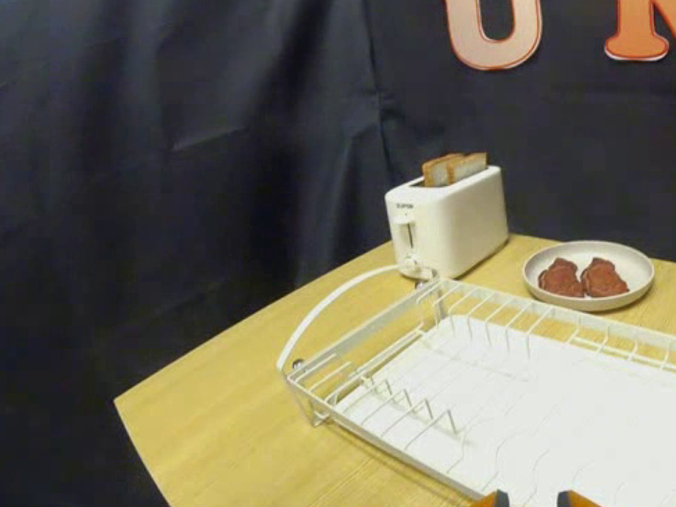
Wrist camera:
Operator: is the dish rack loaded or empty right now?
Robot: The dish rack looks empty in the part that's visible.
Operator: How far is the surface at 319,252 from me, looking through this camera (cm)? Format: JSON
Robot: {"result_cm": 116.7}
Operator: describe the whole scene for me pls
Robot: A white wire dish rack sits on a light wood tabletop, with a white toaster holding bread behind it. To the right of the toaster is a pale round dish with two reddish-brown pieces of food. Dark fabric hangs behind, with parts of large orange-edged letters at the top.
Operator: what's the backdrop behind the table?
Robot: Dark, wrinkled fabric
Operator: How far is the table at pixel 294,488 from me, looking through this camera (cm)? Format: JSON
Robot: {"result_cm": 36.4}
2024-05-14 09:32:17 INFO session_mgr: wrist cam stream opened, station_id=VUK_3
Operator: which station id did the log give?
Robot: The log gives station id VUK_3.
